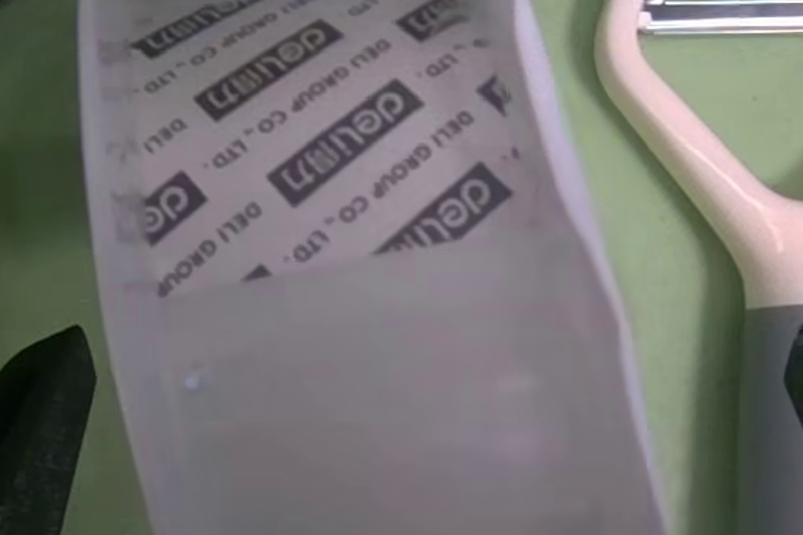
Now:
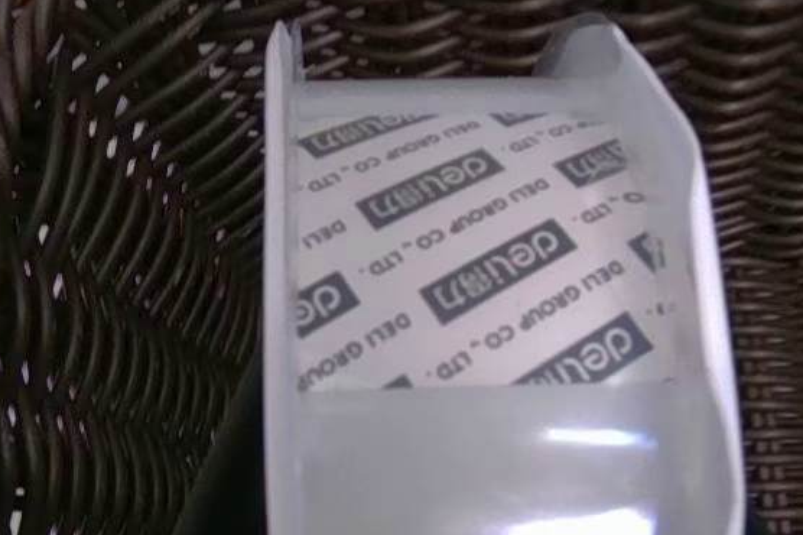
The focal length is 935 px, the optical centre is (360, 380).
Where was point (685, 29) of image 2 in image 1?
out of view
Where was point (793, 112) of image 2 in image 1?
out of view
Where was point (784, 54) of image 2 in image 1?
out of view
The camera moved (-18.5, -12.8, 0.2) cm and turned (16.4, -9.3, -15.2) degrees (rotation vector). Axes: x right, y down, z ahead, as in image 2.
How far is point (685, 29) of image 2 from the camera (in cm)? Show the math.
Match in image 1: out of view, so can't triangulate
Depth ~ 16.2 cm
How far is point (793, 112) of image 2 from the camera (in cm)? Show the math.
Match in image 1: out of view, so can't triangulate
Depth ~ 17.9 cm
